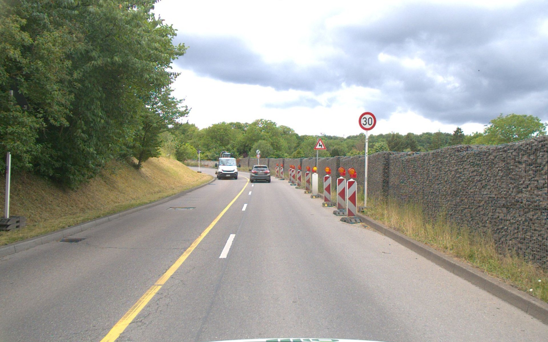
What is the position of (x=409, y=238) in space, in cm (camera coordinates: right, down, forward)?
(273, 139, 960)

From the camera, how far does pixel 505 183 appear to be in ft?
25.8

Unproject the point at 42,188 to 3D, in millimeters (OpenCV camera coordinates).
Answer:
(-7291, 589, 14229)

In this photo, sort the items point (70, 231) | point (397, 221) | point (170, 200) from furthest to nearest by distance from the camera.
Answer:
1. point (170, 200)
2. point (397, 221)
3. point (70, 231)

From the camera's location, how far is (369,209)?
14374 mm

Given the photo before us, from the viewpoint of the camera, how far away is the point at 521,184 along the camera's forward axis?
24.2 ft

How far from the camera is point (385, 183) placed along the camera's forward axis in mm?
15725

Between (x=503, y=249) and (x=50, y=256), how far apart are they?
25.2 ft

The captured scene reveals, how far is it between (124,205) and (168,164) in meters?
25.9

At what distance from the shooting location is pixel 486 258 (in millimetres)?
7442

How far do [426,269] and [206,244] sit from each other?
4421 millimetres

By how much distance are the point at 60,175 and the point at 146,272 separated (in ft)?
32.0

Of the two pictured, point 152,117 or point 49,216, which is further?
point 152,117

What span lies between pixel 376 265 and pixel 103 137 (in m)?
12.0

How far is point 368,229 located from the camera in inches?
469

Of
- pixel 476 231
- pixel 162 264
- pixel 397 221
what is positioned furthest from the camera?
pixel 397 221

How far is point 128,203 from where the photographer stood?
18.0 meters

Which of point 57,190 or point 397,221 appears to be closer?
point 397,221

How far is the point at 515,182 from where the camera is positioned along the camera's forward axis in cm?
755

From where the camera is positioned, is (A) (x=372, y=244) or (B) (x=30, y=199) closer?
(A) (x=372, y=244)

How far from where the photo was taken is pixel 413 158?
1272cm

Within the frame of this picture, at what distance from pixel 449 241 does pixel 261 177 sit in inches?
1256

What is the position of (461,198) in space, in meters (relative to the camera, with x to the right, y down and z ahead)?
(3.80, 0.60, 9.57)
